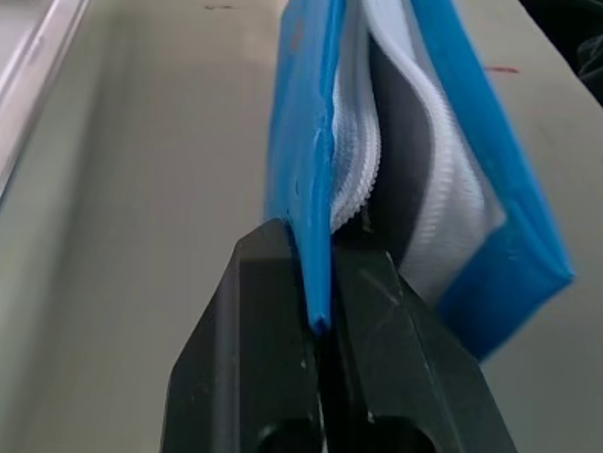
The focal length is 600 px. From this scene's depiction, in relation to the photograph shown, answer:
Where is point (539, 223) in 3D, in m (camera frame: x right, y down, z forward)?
(0.028, -0.001, 0.075)

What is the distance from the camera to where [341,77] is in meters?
0.100

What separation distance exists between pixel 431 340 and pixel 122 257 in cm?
11.3

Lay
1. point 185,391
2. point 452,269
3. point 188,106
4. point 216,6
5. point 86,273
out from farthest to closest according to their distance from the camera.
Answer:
point 216,6 > point 188,106 > point 86,273 > point 452,269 > point 185,391

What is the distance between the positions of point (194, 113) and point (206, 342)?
155 mm

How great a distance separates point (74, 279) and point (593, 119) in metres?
0.203

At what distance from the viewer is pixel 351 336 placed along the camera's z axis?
6.6cm

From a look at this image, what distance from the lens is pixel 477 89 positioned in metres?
0.088

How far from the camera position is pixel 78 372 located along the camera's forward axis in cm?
14.0

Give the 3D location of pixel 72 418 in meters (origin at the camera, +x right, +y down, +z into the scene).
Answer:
(-0.051, 0.043, 0.133)

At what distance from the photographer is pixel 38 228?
166 millimetres

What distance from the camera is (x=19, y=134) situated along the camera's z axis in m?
0.183

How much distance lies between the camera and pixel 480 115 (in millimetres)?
85

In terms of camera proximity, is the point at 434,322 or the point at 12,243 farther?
the point at 12,243

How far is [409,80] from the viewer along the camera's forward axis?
9.1 centimetres

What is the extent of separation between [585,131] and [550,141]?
18 millimetres

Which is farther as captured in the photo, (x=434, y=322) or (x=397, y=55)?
(x=397, y=55)

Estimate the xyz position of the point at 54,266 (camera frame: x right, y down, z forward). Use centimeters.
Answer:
(-6.7, 1.1, 15.8)

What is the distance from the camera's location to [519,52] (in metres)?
0.276

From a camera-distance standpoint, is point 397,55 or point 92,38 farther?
point 92,38

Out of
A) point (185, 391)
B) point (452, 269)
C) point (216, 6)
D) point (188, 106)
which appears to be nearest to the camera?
point (185, 391)

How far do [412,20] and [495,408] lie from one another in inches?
2.64
